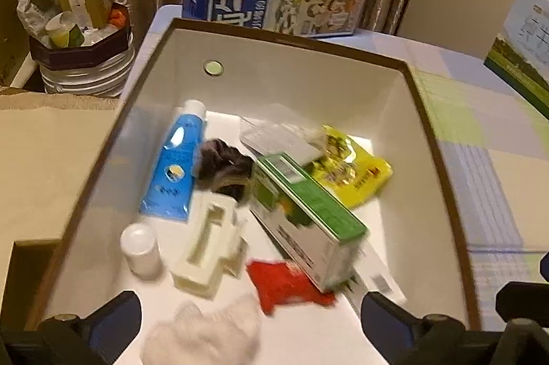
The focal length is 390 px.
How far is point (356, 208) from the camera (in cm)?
38.5
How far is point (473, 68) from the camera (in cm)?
63.8
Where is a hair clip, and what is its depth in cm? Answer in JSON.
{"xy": [209, 244], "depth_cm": 31.1}
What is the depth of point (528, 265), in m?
0.37
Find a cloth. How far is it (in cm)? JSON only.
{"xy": [204, 350], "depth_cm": 22.9}
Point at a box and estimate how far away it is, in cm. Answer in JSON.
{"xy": [446, 184], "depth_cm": 26.6}
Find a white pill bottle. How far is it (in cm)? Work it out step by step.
Pixel: (140, 248)
Edge pixels: (123, 256), (158, 248)
Apparent size = sqrt((158 - 123)**2 + (256 - 248)**2) = 36 px
True size ~ 2.7 cm
Distance = focal length * true size / apparent size = 390 * 2.7 / 36 = 29.2 cm
